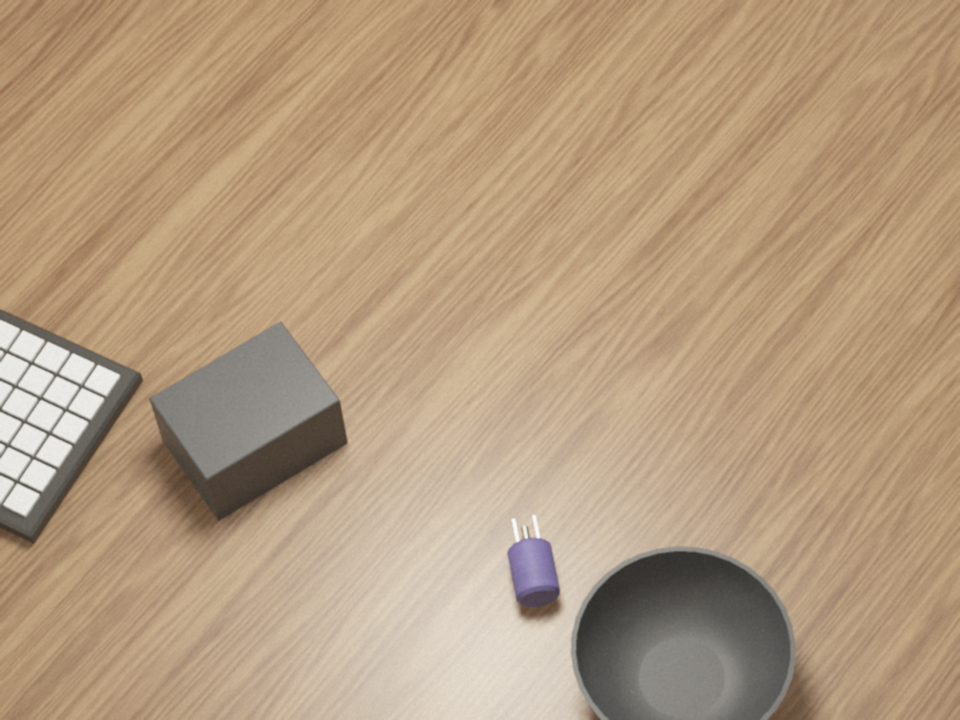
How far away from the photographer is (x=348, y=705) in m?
1.652

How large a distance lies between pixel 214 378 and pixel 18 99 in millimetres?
304

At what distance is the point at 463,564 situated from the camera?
5.560 ft

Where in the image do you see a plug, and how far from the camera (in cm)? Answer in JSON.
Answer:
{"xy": [533, 569], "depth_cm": 166.1}

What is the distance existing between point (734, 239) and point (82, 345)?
0.429 m

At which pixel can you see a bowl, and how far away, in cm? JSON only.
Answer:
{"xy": [683, 640], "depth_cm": 165.8}

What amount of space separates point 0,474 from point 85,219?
0.659ft

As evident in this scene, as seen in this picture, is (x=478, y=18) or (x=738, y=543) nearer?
(x=738, y=543)

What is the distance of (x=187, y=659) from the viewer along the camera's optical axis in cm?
167.2

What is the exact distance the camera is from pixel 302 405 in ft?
5.543

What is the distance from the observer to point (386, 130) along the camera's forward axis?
73.13 inches

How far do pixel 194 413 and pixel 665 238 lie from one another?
0.337 meters

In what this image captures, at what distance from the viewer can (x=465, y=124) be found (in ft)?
6.093

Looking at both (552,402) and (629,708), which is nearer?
(629,708)

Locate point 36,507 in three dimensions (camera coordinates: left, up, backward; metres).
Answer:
(0.275, -0.091, -1.712)

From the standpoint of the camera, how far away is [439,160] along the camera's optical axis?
184.4cm

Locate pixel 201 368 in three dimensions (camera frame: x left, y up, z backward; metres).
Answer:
(0.172, -0.005, -1.706)

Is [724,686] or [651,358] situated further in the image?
[651,358]

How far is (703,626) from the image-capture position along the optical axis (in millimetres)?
1661
